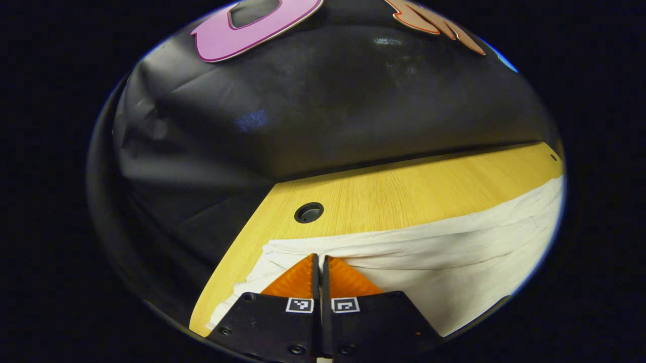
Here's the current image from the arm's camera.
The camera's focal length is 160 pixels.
farther from camera: pixel <270, 85> or pixel <246, 272>?
Answer:
That's pixel <270, 85>.
farther from camera: pixel <384, 88> or pixel <386, 155>?
Answer:
That's pixel <386, 155>.
farther from camera: pixel <375, 202> or pixel <361, 294>?
Answer:
That's pixel <375, 202>.
What's the distance from my viewpoint to pixel <354, 133>? Measure in inches.
Answer:
That's 11.3 in.
